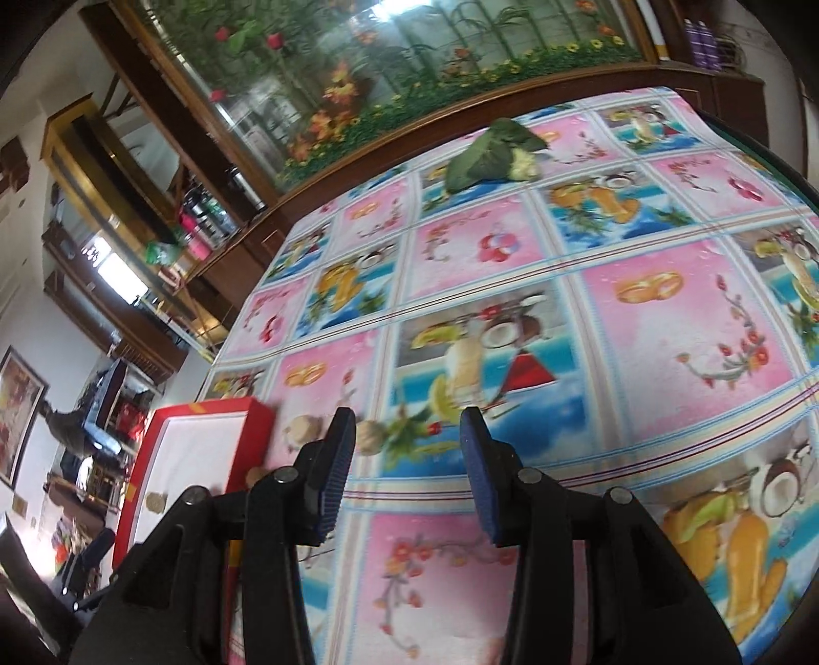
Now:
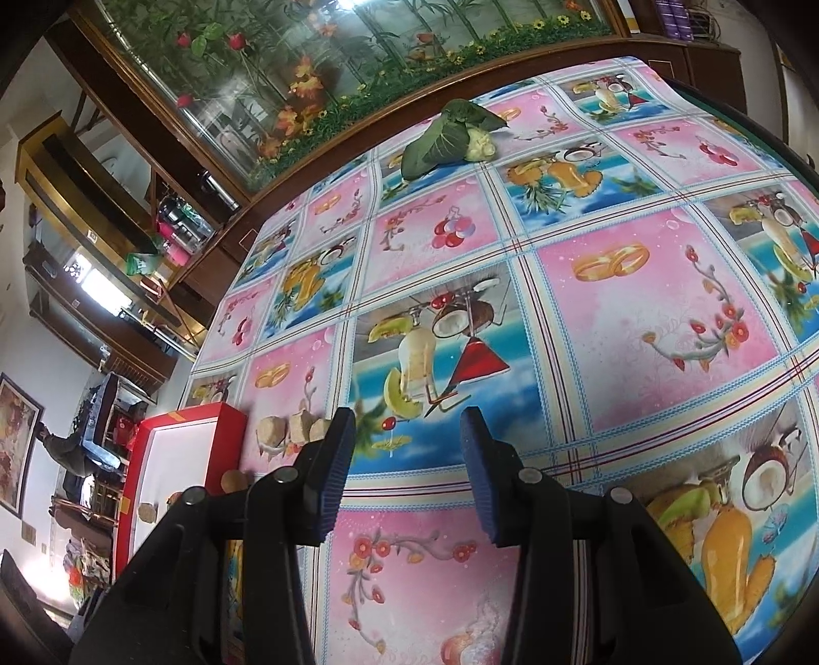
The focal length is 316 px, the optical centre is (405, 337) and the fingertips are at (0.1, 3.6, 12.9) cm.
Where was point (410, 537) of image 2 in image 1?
[454, 541]
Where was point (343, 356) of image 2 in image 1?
[386, 360]
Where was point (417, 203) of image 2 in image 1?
[460, 217]
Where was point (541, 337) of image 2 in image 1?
[585, 353]
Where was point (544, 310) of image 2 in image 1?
[588, 327]
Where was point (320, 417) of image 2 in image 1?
[361, 419]
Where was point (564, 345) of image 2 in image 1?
[607, 361]
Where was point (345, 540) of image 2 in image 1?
[383, 543]
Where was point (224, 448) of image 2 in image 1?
[251, 444]
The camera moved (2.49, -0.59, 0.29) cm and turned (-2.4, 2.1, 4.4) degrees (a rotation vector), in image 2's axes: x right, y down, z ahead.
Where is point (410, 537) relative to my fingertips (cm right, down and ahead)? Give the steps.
In image 1: (454, 541)
Lens distortion: too large to triangulate
Depth ~ 13.6 cm
Right of the camera ~ 0.2 cm
Down from the camera ~ 10.1 cm
From the fingertips = (right, down, depth) - fingertips = (0.2, 10.1, 13.6) - (0.1, 3.6, 12.9) = (0.1, 6.5, 0.7) cm
Between the fingers? no
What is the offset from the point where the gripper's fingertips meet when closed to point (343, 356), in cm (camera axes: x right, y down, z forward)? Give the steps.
In image 1: (386, 360)
Lens distortion: small
Without the rotation = (386, 360) rotated by (2.4, -2.1, -4.4) degrees = (376, 349)
Shift in x = 376 - 343 = 33 px
Pixels from centre = 376 - 405 = -29 px
Depth = (focal length * move right - pixels from centre * move ahead) / shift = (316 * 2.49 - (-29) * 0.29) / 33 = (786.84 - (-8.41)) / 33 = 795.25 / 33 = 24.1 cm
Right of the camera = (x - centre x) * depth / focal length = (343 - 405) * 24.1 / 316 = -4.7 cm
Down from the camera = (y - centre y) * depth / focal length = (356 - 337) * 24.1 / 316 = 1.4 cm
From the fingertips = (right, down, depth) - fingertips = (-4.7, 1.4, 24.1) - (0.1, 3.6, 12.9) = (-4.8, -2.2, 11.2) cm
Between the fingers? no
